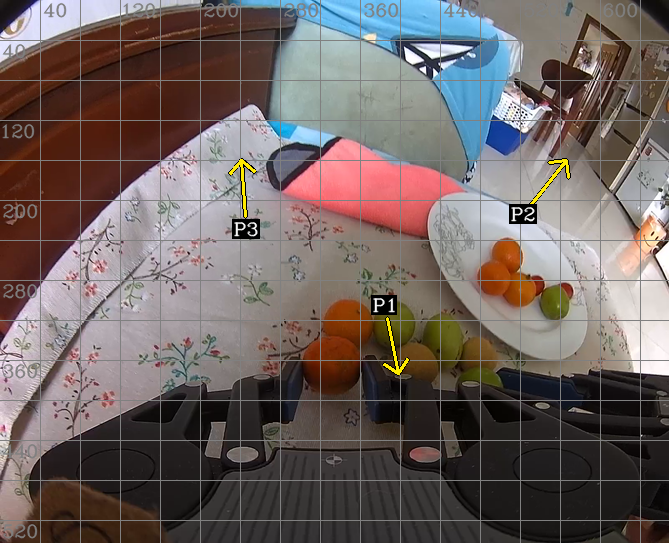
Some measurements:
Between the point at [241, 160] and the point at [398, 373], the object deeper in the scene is the point at [241, 160].
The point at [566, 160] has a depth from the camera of 2024 millimeters.
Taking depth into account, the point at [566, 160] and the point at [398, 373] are 2972 millimeters apart.
